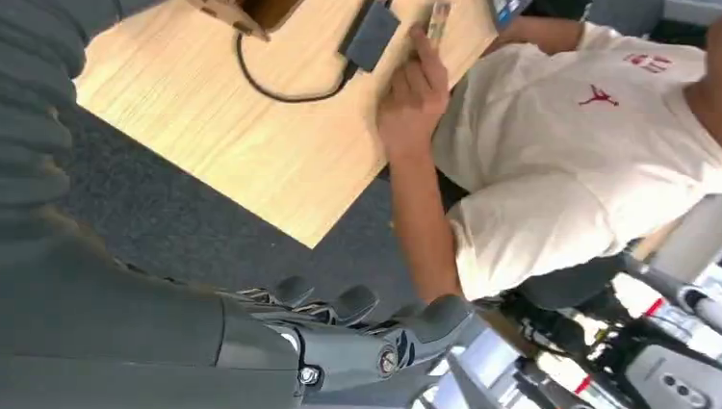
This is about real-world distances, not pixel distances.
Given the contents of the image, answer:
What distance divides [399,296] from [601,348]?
114.3cm

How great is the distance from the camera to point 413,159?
54.1cm

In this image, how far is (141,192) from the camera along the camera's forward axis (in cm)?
119.4

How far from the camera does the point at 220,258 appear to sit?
1510mm

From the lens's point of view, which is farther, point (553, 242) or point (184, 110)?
point (553, 242)

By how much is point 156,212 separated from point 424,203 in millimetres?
999

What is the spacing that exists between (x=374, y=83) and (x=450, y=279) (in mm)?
277

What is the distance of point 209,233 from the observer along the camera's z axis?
141.8 cm

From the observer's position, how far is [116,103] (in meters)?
0.35

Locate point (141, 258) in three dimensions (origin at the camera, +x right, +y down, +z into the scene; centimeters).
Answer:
(-70.5, 17.4, 130.9)

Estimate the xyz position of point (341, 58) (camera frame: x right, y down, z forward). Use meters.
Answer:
(-0.023, -0.168, 0.478)

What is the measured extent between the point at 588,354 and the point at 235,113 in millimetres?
1792

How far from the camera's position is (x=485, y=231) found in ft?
1.83

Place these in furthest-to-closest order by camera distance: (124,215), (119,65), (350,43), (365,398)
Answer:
(365,398) > (124,215) > (350,43) > (119,65)

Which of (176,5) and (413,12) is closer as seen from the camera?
(176,5)

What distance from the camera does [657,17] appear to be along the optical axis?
276.0 cm

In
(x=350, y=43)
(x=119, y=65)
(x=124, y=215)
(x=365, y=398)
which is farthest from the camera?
(x=365, y=398)

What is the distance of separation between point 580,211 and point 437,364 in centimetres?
333.3

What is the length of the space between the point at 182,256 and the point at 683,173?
135.4 cm

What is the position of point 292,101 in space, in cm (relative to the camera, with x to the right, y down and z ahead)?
(-7.7, -11.5, 46.4)

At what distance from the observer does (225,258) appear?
59.98 inches

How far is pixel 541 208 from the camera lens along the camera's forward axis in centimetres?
55.2

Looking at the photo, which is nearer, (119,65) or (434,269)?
(119,65)
